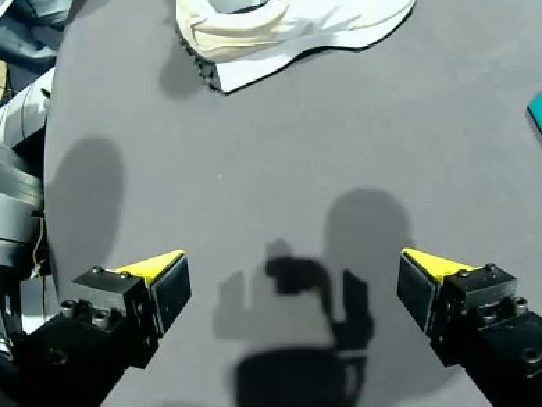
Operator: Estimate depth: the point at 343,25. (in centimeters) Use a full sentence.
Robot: The point at 343,25 lies at roughly 24.8 centimeters from the camera.
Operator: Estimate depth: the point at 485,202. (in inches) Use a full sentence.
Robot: Looking through the camera, the point at 485,202 is about 9.1 inches away.
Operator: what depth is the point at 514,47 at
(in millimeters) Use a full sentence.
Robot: The camera sees the point at 514,47 at a depth of 245 millimeters.
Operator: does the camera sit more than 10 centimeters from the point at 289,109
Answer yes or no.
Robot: yes
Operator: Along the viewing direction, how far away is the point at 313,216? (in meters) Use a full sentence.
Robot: The estimated depth of the point at 313,216 from the camera is 0.259 meters.
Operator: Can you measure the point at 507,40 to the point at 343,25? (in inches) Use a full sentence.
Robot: The Euclidean distance from the point at 507,40 to the point at 343,25 measures 9.6 inches.
